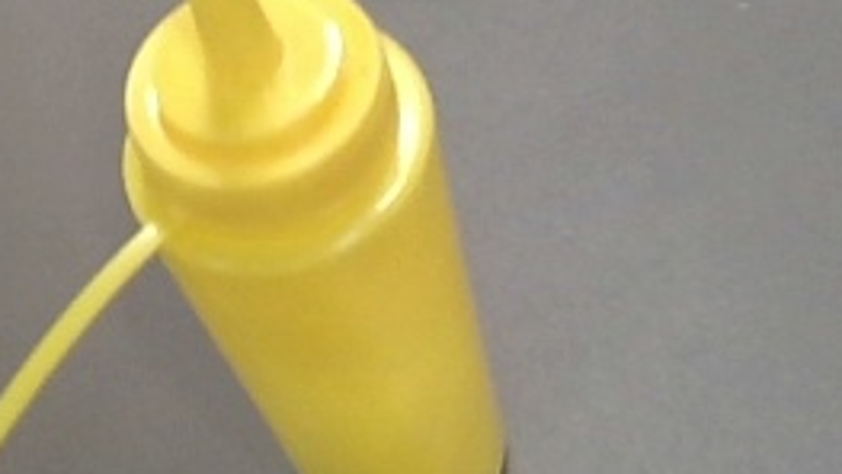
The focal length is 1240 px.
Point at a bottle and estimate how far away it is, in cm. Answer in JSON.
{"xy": [283, 168], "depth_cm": 16.5}
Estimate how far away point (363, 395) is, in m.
0.21
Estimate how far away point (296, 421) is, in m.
0.22
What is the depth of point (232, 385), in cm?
31.1
